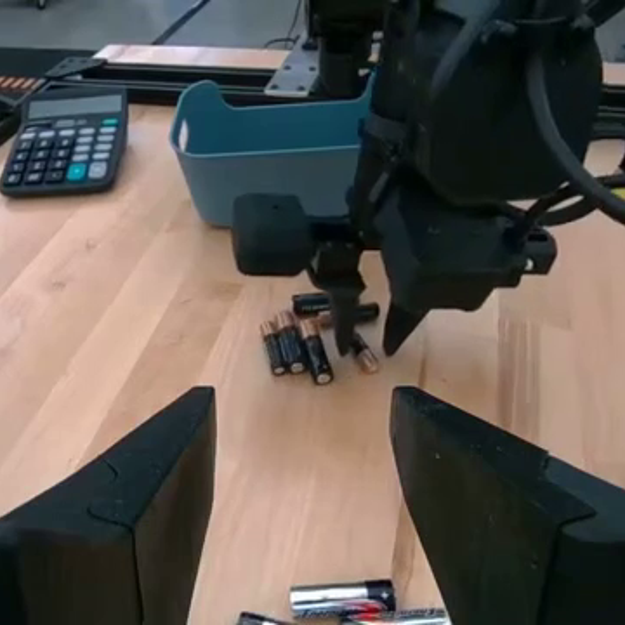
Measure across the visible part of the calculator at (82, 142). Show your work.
Real span ≈ 12.1 cm
Edge pixels: (14, 142), (125, 142)
Apparent span = 125 - 14 = 111 px
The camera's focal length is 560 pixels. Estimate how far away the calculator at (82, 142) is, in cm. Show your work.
Distance from the camera = focal length · real span / apparent span = 560 · 12.1 / 111 = 61.0 cm
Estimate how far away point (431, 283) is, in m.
0.254
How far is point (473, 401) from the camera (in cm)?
34.6
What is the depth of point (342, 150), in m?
0.427
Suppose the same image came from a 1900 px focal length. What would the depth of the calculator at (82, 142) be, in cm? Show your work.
Distance from the camera = focal length · real span / apparent span = 1900 · 12.1 / 111 = 207.1 cm
